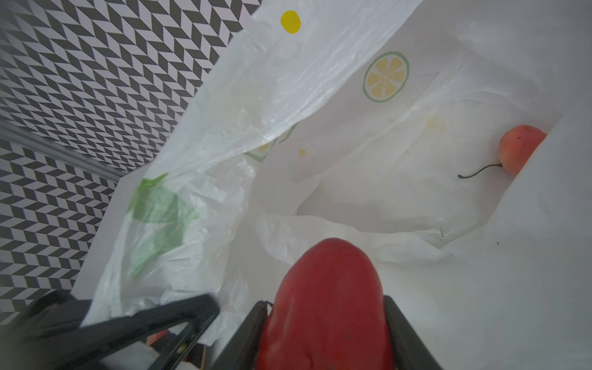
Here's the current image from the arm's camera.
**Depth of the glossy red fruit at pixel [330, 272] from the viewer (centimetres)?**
8.5

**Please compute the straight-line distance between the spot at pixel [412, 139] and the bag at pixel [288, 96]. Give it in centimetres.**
22.9

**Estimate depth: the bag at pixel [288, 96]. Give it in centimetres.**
11.6

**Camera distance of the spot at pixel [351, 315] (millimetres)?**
74

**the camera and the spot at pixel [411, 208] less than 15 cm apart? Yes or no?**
No.

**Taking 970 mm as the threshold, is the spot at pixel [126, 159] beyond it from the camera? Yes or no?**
No.

